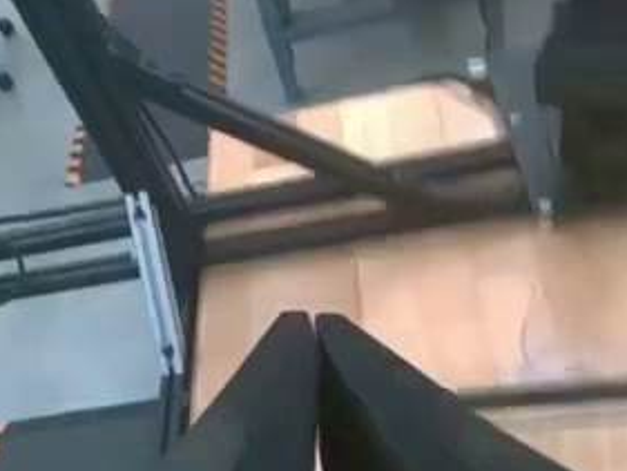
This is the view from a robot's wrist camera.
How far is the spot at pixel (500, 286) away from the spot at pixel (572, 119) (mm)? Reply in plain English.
Straight-line distance, the spot at pixel (500, 286) to the spot at pixel (572, 119): 140 mm.
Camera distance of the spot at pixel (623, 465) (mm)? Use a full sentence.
The range from the camera to the spot at pixel (623, 465) is 345 mm.
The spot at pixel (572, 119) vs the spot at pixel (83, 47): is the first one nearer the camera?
No.
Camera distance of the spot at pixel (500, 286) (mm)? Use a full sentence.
From where the picture was taken, the spot at pixel (500, 286) is about 597 mm away.
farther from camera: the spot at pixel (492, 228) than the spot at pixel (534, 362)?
Yes.
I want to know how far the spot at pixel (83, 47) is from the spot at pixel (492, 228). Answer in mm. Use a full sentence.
The actual distance between the spot at pixel (83, 47) and the spot at pixel (492, 228) is close to 358 mm.
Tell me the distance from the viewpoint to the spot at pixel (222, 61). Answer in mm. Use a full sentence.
The spot at pixel (222, 61) has a depth from the camera of 2424 mm.
